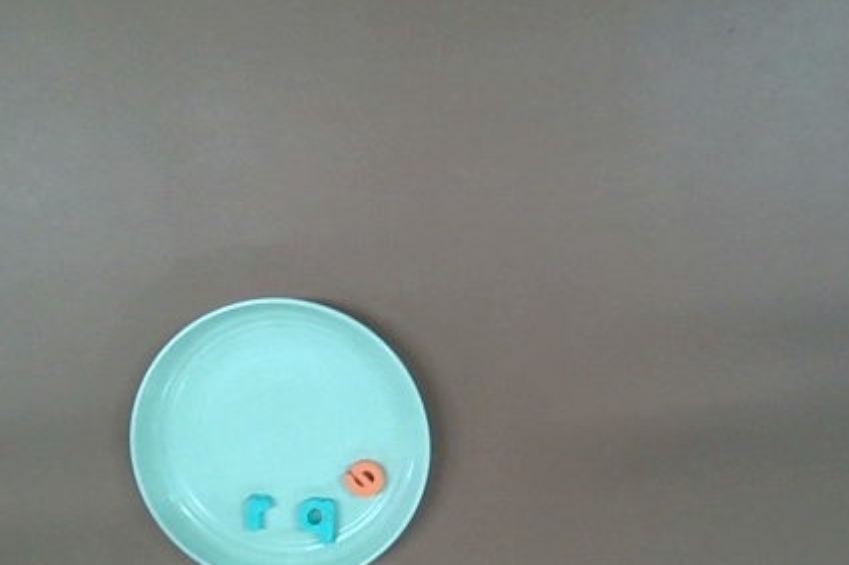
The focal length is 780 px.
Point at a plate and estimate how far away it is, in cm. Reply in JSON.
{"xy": [276, 430], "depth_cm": 52.9}
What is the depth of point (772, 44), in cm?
48.1
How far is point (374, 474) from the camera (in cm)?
52.6
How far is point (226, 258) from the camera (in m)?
0.514
